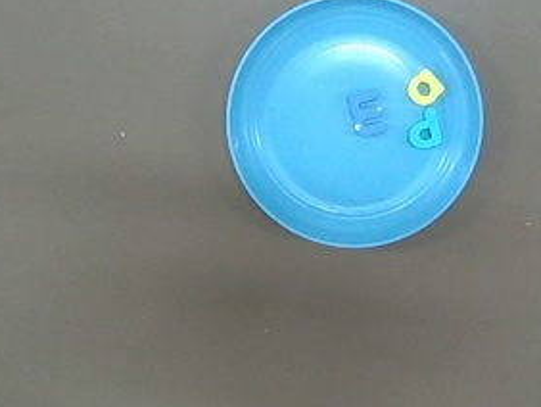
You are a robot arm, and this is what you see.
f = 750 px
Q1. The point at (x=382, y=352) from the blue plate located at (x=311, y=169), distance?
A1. 17.0 cm

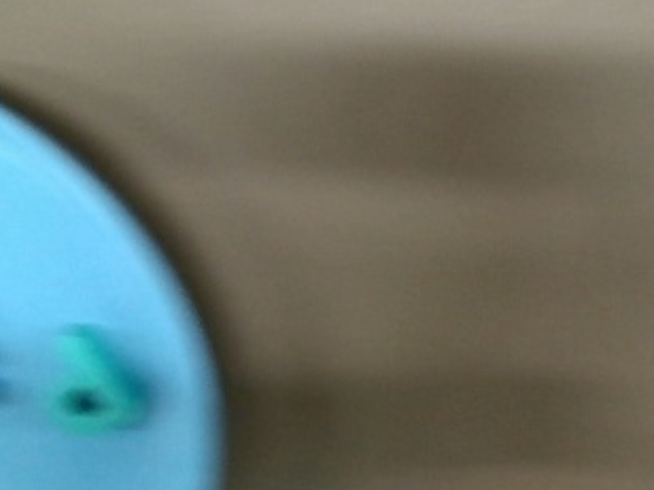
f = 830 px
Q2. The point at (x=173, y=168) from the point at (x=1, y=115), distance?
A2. 4.5 cm

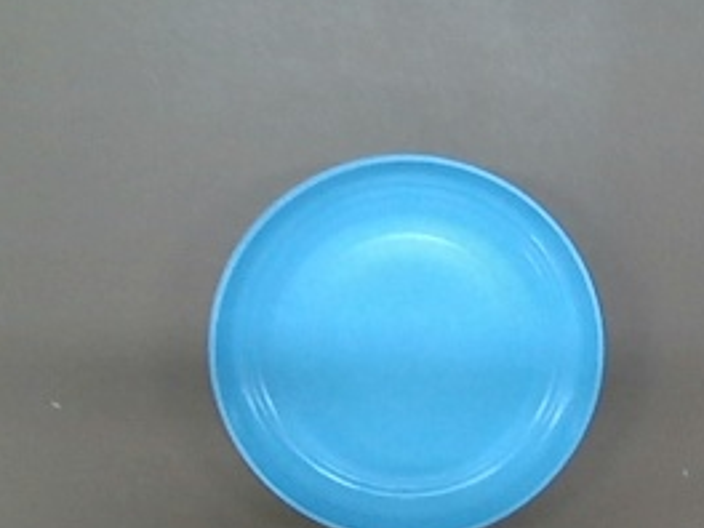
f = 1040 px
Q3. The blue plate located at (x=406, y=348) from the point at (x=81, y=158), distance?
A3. 19.0 cm

